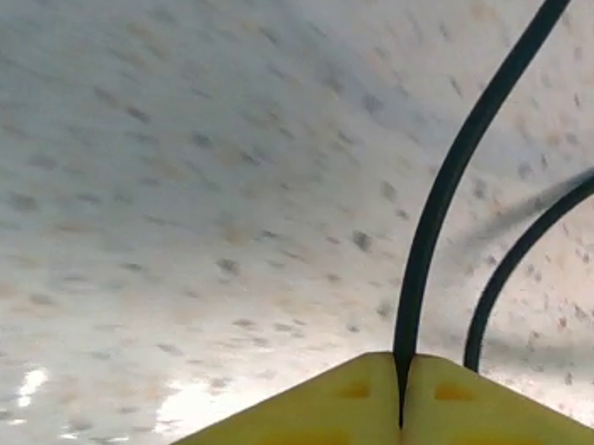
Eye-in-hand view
Input: Need depth of the spot at (322,251) from the camera. [m] Reply in plain English.
Output: The camera depth at the spot at (322,251) is 0.139 meters.
Input: Need to know if the spot at (330,381) is further from the camera than the spot at (324,352). Yes or no?
Output: no
Input: Now find how far the spot at (136,298) is from the spot at (579,418). [m] Reply in plain English.
Output: The spot at (136,298) lies at a distance from the spot at (579,418) of about 0.101 meters.
Input: Next, the distance between the spot at (330,381) and the spot at (324,352). [m] Reply in plain English.
Output: A string stretched from the spot at (330,381) to the spot at (324,352) would measure 0.060 meters.
Input: I want to know how far the spot at (555,134) is from the camera. [m] Reply in plain English.
Output: Seen from the camera, the spot at (555,134) lies at a depth of 0.134 meters.
Input: Report the depth value at the spot at (136,298). [m] Reply in plain English.
Output: Relative to the camera, the spot at (136,298) sits at a depth of 0.141 meters.
